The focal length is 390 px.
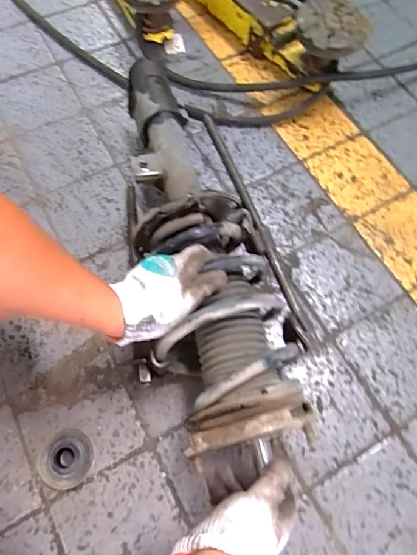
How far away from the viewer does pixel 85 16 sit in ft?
2.98

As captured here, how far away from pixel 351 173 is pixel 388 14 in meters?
0.49

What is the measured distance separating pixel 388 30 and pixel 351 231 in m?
0.56

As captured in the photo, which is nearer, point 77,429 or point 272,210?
point 77,429

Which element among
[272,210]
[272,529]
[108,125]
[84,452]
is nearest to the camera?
[272,529]

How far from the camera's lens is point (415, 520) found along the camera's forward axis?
0.52 meters

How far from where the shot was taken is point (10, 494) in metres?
0.51

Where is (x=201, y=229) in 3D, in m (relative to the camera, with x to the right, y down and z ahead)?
(-0.009, -0.059, 0.486)

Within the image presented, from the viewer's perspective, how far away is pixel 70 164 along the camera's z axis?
737mm

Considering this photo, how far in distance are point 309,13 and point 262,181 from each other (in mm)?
310

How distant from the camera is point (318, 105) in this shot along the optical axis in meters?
0.79

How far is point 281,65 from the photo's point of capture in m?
0.82

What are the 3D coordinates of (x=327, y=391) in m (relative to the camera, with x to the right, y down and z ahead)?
(0.176, 0.169, 0.577)

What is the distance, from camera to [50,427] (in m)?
0.55

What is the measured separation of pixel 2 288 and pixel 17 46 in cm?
82.4

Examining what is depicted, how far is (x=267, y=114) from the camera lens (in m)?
0.78

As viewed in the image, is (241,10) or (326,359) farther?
(241,10)

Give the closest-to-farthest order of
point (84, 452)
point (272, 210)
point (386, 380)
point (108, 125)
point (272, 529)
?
point (272, 529), point (84, 452), point (386, 380), point (272, 210), point (108, 125)

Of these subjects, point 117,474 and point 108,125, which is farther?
point 108,125

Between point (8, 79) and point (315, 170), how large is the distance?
67.6 centimetres

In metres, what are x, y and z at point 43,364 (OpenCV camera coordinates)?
(-0.246, 0.129, 0.582)

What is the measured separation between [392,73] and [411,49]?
0.14m

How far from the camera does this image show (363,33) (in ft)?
2.28
